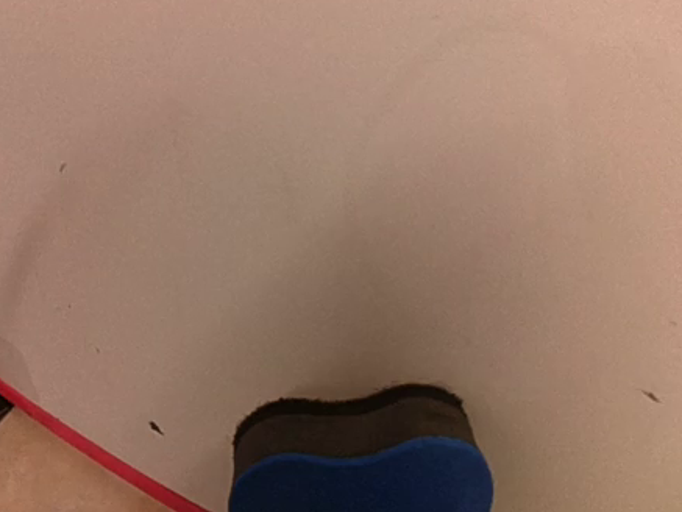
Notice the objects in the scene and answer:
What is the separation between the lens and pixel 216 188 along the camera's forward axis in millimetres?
108

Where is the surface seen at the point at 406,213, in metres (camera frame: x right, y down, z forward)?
(0.011, -0.007, 0.094)

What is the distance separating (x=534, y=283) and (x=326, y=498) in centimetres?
4.9

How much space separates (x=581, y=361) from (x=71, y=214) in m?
0.12

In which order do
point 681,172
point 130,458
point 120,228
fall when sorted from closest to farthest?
point 681,172 < point 120,228 < point 130,458

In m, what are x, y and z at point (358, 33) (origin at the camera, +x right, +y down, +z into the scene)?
(0.003, -0.038, 0.088)

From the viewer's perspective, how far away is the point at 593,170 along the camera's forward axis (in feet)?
0.26

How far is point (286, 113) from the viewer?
9.7 centimetres

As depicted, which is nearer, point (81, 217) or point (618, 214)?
point (618, 214)

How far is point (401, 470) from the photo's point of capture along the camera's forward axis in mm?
79

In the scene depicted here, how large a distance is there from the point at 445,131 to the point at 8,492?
0.609 feet

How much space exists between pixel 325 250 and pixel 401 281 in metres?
0.01

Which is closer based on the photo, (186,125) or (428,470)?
(428,470)

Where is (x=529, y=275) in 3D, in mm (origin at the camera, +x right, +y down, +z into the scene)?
(31, 3, 88)

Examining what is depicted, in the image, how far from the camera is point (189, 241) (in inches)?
4.50

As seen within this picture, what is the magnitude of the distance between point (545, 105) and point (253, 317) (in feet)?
0.23

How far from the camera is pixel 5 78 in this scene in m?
0.13

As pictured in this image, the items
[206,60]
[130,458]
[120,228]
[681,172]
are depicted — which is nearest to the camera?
[681,172]

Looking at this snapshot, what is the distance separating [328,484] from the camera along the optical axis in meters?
0.08

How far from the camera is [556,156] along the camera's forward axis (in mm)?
80

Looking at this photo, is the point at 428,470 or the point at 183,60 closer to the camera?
the point at 428,470

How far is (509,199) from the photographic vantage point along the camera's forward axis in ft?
0.28

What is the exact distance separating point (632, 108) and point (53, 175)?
13.1 cm
